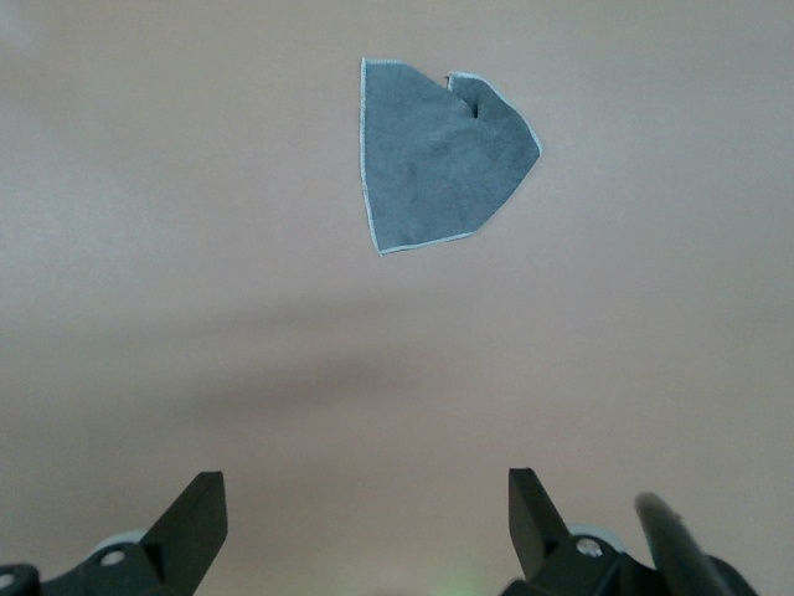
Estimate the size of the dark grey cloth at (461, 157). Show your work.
True size ≈ 22.2 cm
Edges: (361, 157), (537, 157)
Size in the image = 537 - 361 = 176 px
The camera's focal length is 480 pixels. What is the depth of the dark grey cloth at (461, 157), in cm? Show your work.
Distance from the camera = focal length × true size / size in the image = 480 × 22.2 / 176 = 60.5 cm
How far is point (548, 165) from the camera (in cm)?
60.7
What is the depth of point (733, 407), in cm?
65.4
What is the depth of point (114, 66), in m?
0.589
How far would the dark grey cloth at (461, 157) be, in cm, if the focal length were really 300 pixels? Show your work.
Distance from the camera = focal length × true size / size in the image = 300 × 22.2 / 176 = 37.8 cm
